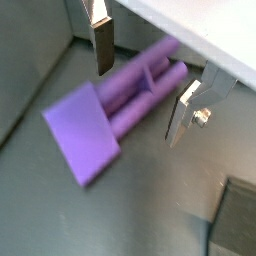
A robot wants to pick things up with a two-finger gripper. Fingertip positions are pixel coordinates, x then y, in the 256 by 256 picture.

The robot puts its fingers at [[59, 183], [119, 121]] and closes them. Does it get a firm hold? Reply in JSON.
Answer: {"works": true}

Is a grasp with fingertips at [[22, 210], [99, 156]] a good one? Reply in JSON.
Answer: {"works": false, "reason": "finger_hits_object"}

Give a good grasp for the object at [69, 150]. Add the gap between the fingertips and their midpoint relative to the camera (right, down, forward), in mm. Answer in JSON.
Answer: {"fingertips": [[55, 172], [117, 118]], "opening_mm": 63, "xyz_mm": [-31, 9, 135]}

